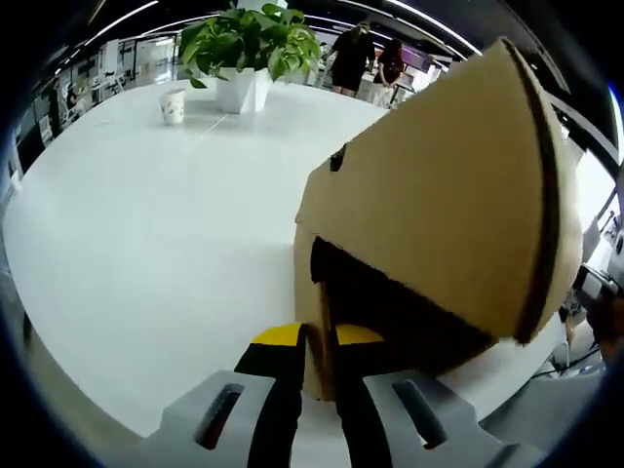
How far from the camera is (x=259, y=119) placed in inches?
16.86

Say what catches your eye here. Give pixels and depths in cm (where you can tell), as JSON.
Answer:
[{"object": "white table", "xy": [145, 243], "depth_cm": 17.2}, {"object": "brown cardboard shoe box", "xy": [322, 224]}]

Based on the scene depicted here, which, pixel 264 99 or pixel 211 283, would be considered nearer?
pixel 211 283

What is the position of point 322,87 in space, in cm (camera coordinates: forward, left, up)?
(249.6, -4.2, 213.1)

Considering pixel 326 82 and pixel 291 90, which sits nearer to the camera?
pixel 291 90

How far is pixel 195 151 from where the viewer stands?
295 mm

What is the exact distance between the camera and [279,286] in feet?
0.621

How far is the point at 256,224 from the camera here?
22.9cm

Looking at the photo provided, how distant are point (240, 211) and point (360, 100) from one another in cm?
92.8

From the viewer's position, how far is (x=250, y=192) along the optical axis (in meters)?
0.260

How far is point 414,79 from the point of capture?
246.5cm

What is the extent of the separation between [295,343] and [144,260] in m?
0.191

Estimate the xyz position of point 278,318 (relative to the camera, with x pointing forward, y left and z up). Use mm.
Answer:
(169, 36, -77)

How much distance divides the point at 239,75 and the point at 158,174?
286 mm

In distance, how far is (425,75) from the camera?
2.626m

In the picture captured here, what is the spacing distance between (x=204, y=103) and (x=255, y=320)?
0.624 m

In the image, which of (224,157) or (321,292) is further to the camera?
(224,157)

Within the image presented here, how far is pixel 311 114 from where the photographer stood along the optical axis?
52.2 centimetres
